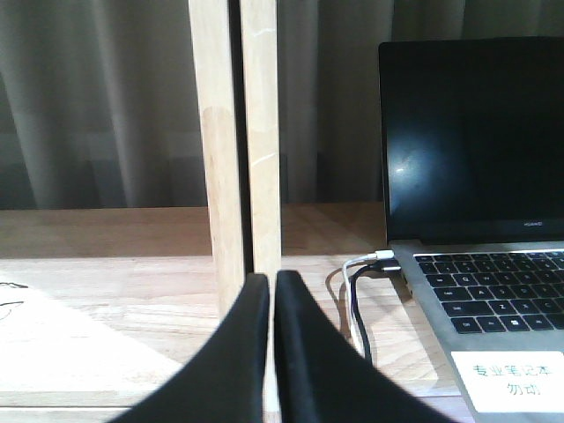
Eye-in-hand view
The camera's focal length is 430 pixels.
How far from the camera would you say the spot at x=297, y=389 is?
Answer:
2.7 inches
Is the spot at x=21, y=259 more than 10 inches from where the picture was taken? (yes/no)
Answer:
yes
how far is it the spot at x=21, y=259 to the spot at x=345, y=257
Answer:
13.5 inches
